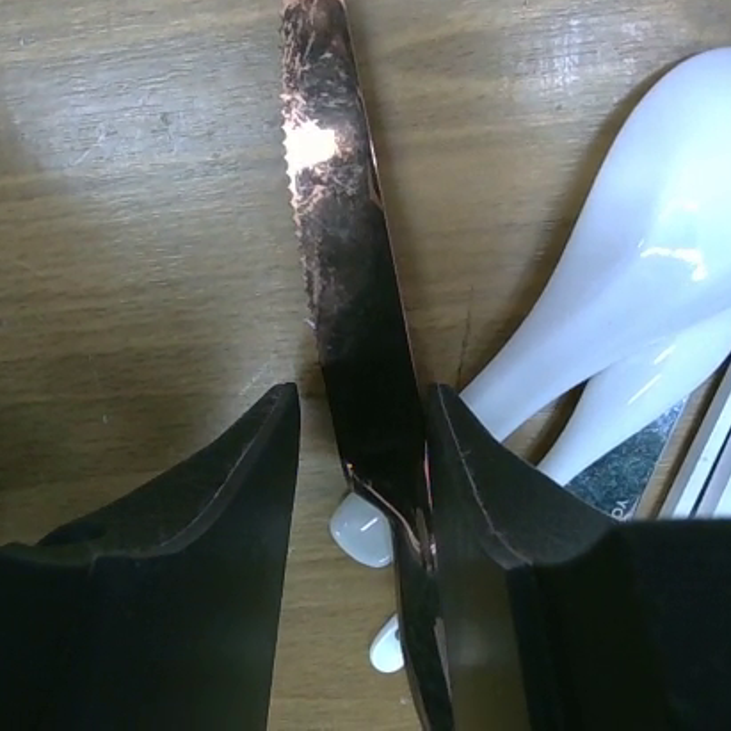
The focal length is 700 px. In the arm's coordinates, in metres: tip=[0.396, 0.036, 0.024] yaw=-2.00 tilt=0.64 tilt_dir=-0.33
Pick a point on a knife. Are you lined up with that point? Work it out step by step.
Knife: pixel (354, 303)
Where the gripper would land if it went straight down: (360, 400)
Error right in the picture ~ 0.000 m
Error up in the picture ~ 0.022 m
Picture right, in the arm's axes = (cos(yaw), sin(yaw)) = (cos(-2.00), sin(-2.00)) = (-0.416, -0.909)
Picture up, in the arm's axes = (-sin(yaw), cos(yaw)) = (0.909, -0.416)
Move = error right * picture right + error up * picture up = 0.000 * (-0.416, -0.909) + 0.022 * (0.909, -0.416) = (0.020, -0.009) m
New position = tip + move = (0.396, 0.036) + (0.020, -0.009) = (0.416, 0.027) m
Distance to move = sqrt(0.020**2 + (-0.009)**2) = 0.022 m
Lined up (within 0.02 m)? 0.022 >= 0.02, so no
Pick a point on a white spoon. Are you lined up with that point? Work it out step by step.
White spoon: pixel (717, 175)
Where the gripper would land if it went straight down: (360, 400)
Error right in the picture ~ 0.066 m
Error up in the picture ~ 0.048 m
Picture right, in the arm's axes = (cos(yaw), sin(yaw)) = (cos(-2.00), sin(-2.00)) = (-0.416, -0.909)
Picture up, in the arm's axes = (-sin(yaw), cos(yaw)) = (0.909, -0.416)
Move = error right * picture right + error up * picture up = 0.066 * (-0.416, -0.909) + 0.048 * (0.909, -0.416) = (0.016, -0.080) m
New position = tip + move = (0.396, 0.036) + (0.016, -0.080) = (0.412, -0.044) m
Distance to move = sqrt(0.016**2 + (-0.080)**2) = 0.082 m
Lined up (within 0.02 m)? 0.082 >= 0.02, so no
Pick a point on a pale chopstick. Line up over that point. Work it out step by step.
Pale chopstick: pixel (690, 481)
Where the gripper would land if it went straight down: (360, 400)
Error right in the picture ~ 0.073 m
Error up in the picture ~ -0.020 m
Picture right, in the arm's axes = (cos(yaw), sin(yaw)) = (cos(-2.00), sin(-2.00)) = (-0.416, -0.909)
Picture up, in the arm's axes = (-sin(yaw), cos(yaw)) = (0.909, -0.416)
Move = error right * picture right + error up * picture up = 0.073 * (-0.416, -0.909) + (-0.020) * (0.909, -0.416) = (-0.049, -0.058) m
New position = tip + move = (0.396, 0.036) + (-0.049, -0.058) = (0.347, -0.022) m
Distance to move = sqrt((-0.049)**2 + (-0.058)**2) = 0.076 m
Lined up to begin with (within 0.02 m)? 0.076 >= 0.02, so no
